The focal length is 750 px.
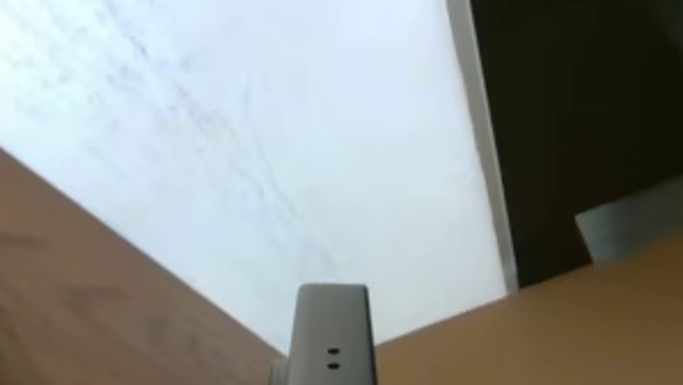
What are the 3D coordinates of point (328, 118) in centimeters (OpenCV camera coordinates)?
(-1.1, -6.4, 66.6)

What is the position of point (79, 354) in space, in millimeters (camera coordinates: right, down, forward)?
(-204, 126, 569)

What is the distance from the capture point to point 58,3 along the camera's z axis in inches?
19.24

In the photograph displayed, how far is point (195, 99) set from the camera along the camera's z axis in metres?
0.600

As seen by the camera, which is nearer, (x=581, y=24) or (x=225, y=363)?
(x=581, y=24)

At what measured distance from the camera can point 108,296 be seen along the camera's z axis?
2.145ft

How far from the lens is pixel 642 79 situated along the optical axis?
3.107 feet

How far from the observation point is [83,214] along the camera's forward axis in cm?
67.3

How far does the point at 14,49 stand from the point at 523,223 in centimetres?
79.2

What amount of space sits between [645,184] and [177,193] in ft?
2.541

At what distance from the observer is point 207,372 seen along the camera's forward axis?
81.1 cm

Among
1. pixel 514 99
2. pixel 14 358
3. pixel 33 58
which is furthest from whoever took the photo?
pixel 514 99

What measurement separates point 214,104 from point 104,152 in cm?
10.1

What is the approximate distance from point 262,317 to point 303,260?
0.490 feet

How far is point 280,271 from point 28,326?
1.299ft

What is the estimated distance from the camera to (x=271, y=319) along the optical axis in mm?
997

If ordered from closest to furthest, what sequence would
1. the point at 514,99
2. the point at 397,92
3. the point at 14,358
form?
the point at 14,358 < the point at 397,92 < the point at 514,99

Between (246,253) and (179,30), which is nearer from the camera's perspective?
(179,30)

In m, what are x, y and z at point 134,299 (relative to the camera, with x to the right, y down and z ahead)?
(-0.198, 0.102, 0.705)

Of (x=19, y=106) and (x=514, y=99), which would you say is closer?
(x=19, y=106)

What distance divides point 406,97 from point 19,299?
0.360 meters

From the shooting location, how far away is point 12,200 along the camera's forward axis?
0.567m

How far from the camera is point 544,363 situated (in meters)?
1.075
